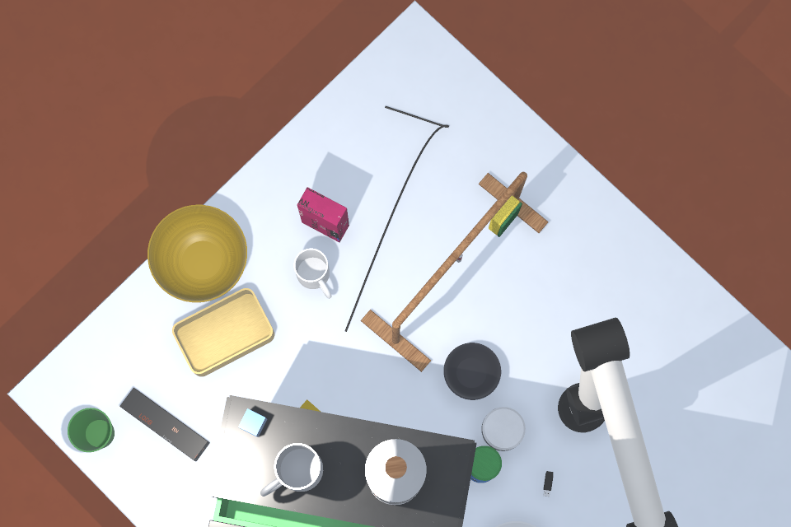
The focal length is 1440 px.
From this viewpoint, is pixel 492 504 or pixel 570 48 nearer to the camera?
pixel 492 504

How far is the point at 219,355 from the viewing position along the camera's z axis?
2.877 metres

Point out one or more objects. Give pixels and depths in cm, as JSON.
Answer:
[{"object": "USB stick", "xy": [548, 483], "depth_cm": 282.7}, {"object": "bowl", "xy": [197, 254], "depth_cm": 291.5}]

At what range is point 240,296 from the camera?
289.1 centimetres

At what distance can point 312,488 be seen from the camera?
2.275 metres

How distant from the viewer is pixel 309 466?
227.7cm

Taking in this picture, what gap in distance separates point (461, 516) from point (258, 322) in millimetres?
782

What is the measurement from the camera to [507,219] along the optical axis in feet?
9.133

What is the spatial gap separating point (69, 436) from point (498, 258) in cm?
91.8

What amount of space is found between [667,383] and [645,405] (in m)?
0.064

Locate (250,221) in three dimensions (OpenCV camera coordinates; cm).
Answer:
(-29.7, -8.7, 293.2)

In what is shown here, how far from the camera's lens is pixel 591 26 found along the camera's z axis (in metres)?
3.704

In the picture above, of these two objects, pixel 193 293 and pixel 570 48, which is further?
pixel 570 48

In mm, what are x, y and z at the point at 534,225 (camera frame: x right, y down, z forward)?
(282, -78, 2921)

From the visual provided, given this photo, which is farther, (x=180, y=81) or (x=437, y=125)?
(x=180, y=81)

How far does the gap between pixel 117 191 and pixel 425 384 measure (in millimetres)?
1146

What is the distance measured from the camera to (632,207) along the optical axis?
9.649 ft

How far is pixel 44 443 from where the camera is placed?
11.471 feet
